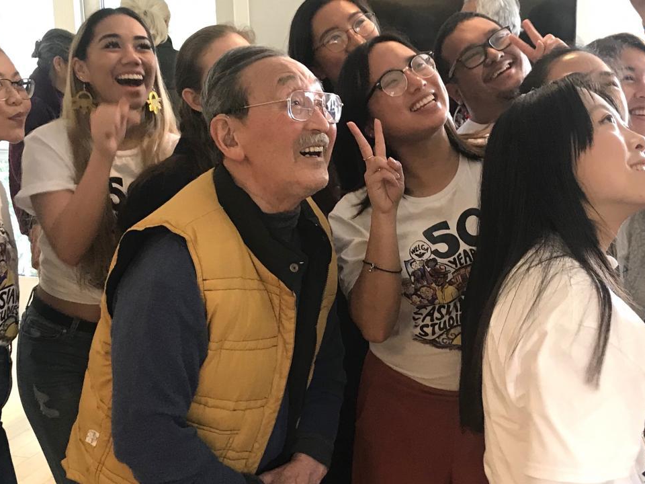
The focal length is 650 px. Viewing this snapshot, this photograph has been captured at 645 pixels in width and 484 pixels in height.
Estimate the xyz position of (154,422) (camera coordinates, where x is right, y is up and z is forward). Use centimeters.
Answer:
(-27, -30, 105)

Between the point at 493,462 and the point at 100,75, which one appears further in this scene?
the point at 100,75

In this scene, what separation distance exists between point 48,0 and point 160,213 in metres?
4.35

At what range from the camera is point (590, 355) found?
949 millimetres

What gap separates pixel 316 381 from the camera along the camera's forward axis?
1447 mm

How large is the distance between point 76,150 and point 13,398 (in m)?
2.53

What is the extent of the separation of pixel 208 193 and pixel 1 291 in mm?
777

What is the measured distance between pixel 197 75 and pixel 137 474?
40.4 inches

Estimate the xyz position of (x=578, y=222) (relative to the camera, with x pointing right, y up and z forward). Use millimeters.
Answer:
(429, 32, 1109)

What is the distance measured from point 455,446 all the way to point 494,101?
99 cm

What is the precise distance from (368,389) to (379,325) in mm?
217

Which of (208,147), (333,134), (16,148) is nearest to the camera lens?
(333,134)

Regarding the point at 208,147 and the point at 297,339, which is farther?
the point at 208,147

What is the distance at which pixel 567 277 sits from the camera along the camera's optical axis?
1.02 m

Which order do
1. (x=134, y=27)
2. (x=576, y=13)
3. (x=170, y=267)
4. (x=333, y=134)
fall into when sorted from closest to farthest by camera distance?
1. (x=170, y=267)
2. (x=333, y=134)
3. (x=134, y=27)
4. (x=576, y=13)

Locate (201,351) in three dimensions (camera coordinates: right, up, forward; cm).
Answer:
(-21, -19, 111)

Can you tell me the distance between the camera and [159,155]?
179cm

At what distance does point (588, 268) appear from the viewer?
1043 millimetres

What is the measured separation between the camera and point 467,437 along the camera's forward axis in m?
1.37

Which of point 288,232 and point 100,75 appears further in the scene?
point 100,75

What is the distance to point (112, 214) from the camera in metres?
1.65

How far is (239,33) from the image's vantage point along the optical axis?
179 centimetres

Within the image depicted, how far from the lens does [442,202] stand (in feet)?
4.85
